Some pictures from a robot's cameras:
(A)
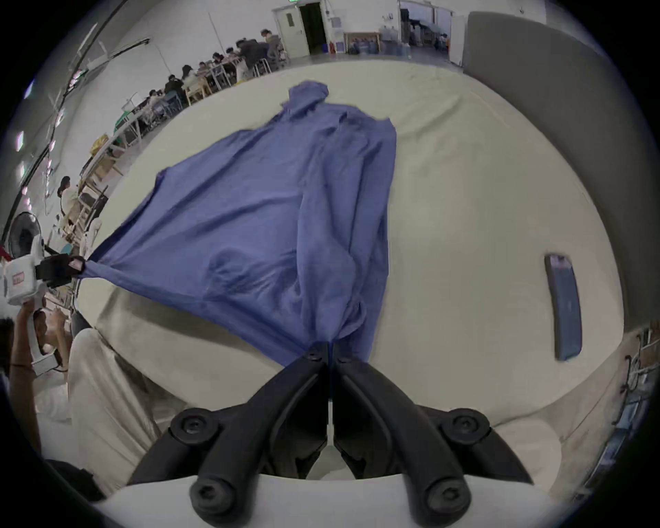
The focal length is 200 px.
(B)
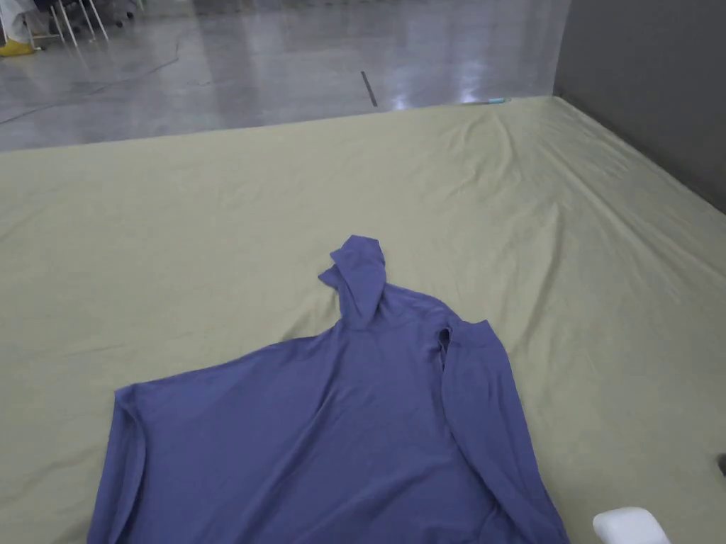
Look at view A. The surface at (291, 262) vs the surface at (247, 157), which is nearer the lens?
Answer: Of the two, the surface at (291, 262) and the surface at (247, 157), the one nearest the camera is the surface at (291, 262).
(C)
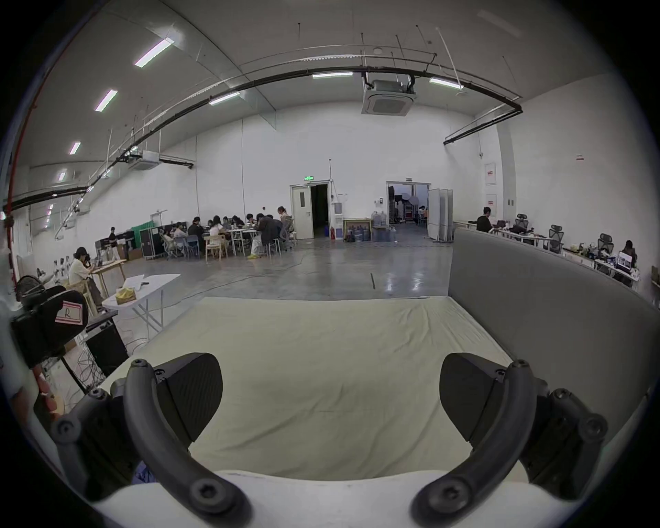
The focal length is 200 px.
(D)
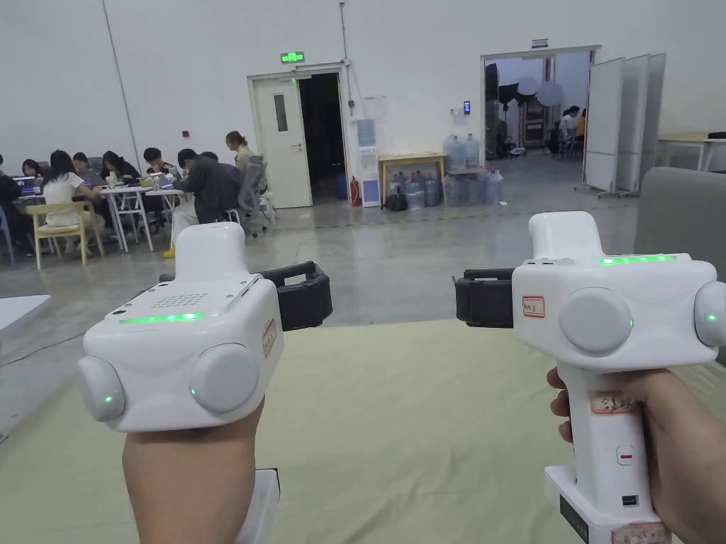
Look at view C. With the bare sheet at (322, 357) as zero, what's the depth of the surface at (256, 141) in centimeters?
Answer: The distance from the camera to the surface at (256, 141) exceeds that to the bare sheet at (322, 357) by 555.3 cm.
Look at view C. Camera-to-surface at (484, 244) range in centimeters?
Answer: Relative to the camera, the surface at (484, 244) sits at a depth of 85.7 cm.
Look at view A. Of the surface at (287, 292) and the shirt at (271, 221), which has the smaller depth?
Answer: Measured from the camera, the closer of the surface at (287, 292) and the shirt at (271, 221) is the surface at (287, 292).
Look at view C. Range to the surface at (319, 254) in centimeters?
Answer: Looking through the camera, the surface at (319, 254) is about 499.5 cm away.
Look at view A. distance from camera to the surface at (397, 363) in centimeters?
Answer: From the lens, the surface at (397, 363) is about 16.2 cm away.
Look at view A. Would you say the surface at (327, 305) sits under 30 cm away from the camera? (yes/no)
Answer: Yes
